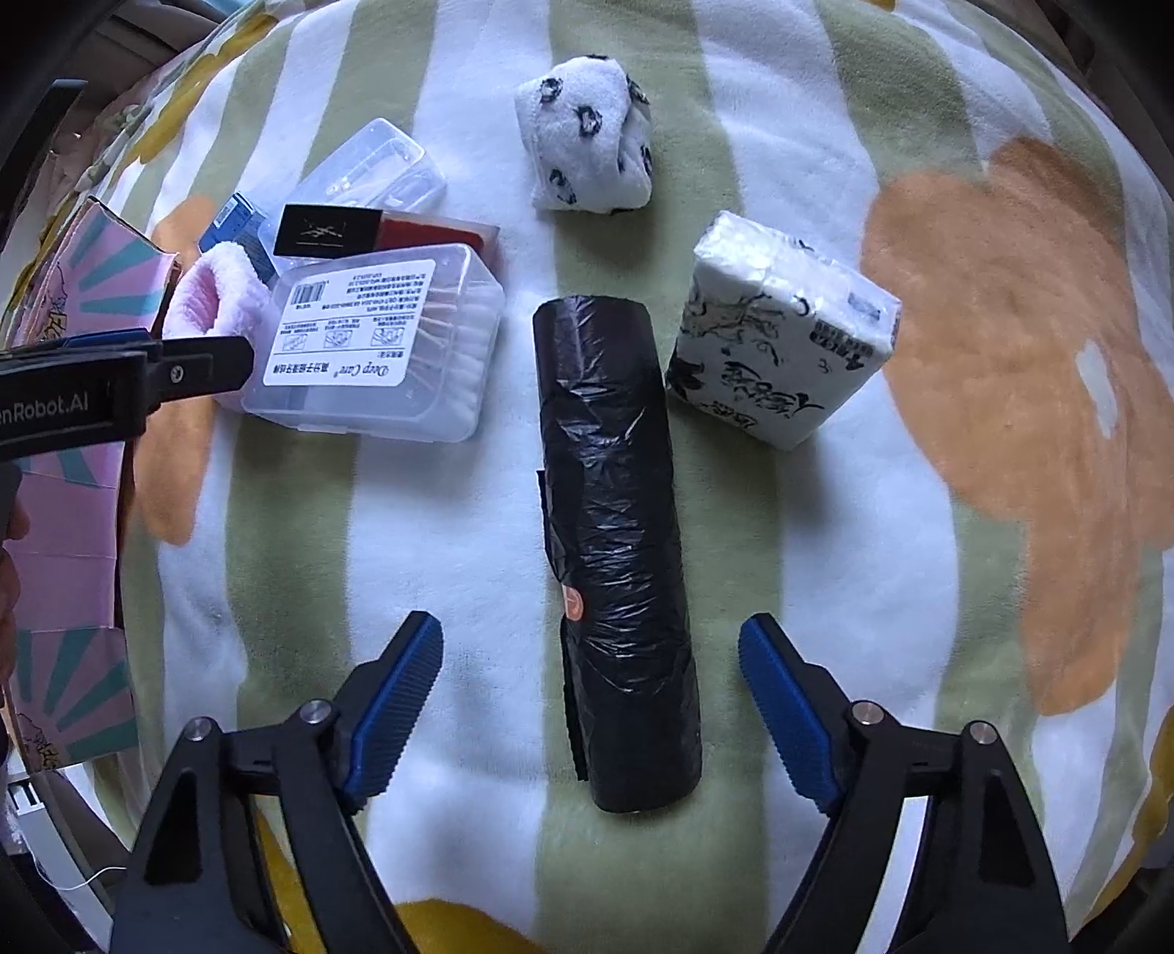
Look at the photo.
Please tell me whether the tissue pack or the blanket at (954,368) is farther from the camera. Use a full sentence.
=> Of the tissue pack and the blanket, the one farther from the camera is the blanket.
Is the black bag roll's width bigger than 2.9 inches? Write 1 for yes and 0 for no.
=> 0
